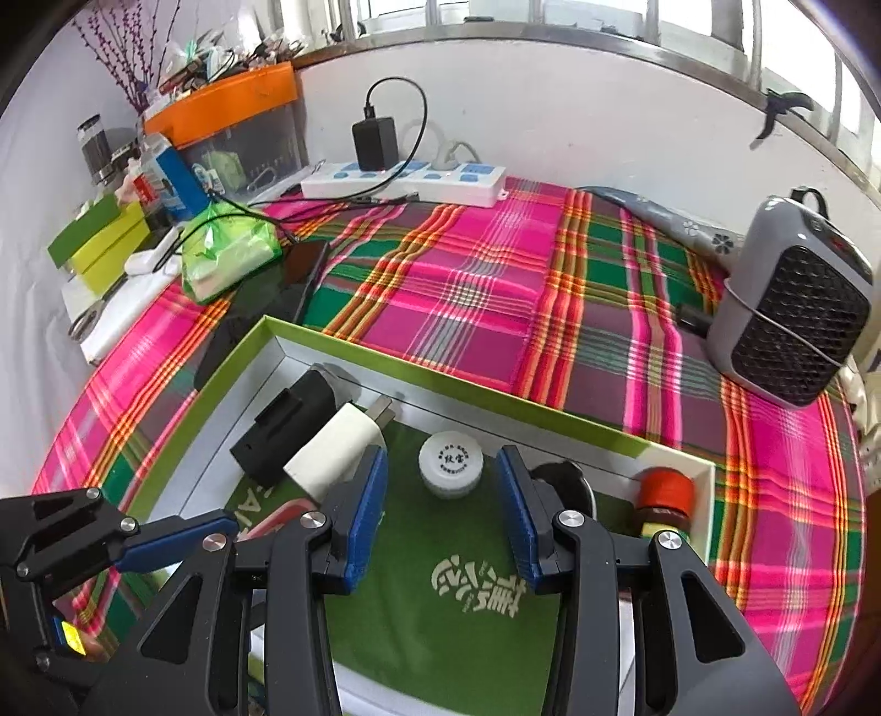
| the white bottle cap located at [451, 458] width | 1.0in. |
